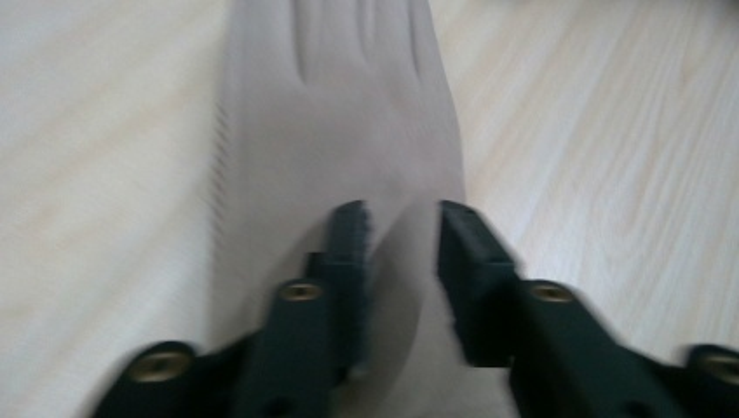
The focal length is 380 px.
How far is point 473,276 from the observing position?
0.08 meters

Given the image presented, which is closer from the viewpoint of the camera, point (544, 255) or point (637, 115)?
point (544, 255)

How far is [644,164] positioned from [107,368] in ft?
0.78

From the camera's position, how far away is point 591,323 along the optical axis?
0.200 ft

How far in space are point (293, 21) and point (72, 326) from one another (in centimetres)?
15.5

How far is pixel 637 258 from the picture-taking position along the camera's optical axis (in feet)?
0.53

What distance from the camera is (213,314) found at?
129 millimetres

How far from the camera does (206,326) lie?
0.424 ft

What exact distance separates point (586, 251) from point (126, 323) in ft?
0.59

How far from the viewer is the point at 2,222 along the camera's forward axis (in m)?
0.14

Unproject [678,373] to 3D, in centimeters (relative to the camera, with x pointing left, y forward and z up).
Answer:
(-5.0, 6.0, -2.6)

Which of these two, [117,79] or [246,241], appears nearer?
[246,241]

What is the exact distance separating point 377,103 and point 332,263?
11.0 centimetres

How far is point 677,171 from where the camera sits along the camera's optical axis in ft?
0.59

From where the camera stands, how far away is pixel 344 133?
16.4 cm

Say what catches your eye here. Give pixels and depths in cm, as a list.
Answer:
- glove [349, 131]: 16.4 cm

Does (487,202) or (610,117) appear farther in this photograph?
(610,117)

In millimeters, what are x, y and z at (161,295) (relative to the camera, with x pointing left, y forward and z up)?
(75, 136, -31)
